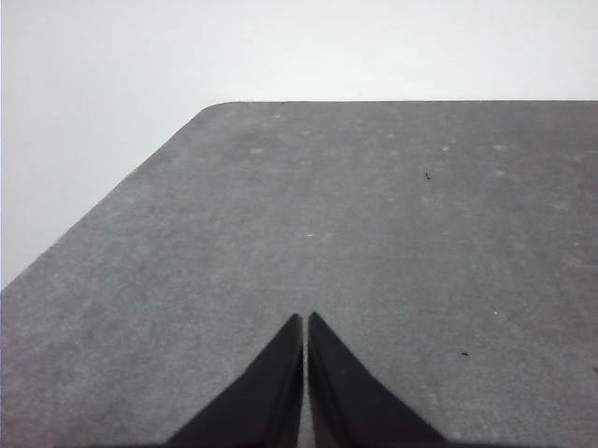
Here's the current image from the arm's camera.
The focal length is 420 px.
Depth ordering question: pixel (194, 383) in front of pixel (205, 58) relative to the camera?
Yes.

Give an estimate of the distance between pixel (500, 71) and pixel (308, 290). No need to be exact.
My estimate is 0.53 meters.

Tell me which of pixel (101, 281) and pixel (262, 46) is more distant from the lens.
That's pixel (262, 46).

